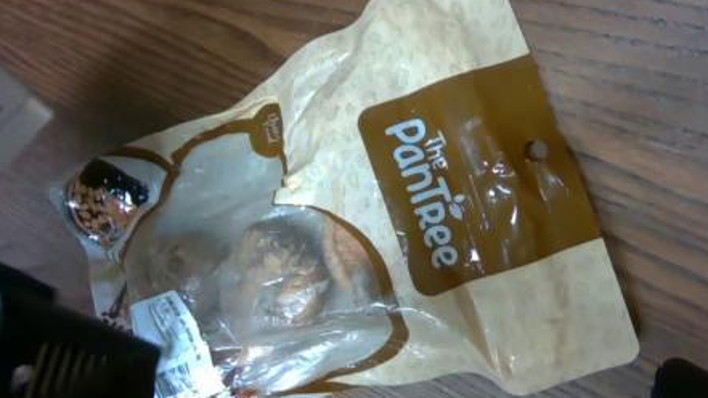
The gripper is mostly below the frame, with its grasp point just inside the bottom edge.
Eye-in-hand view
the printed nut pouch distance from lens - 0.192 metres
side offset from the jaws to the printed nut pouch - Left by 0.025 metres
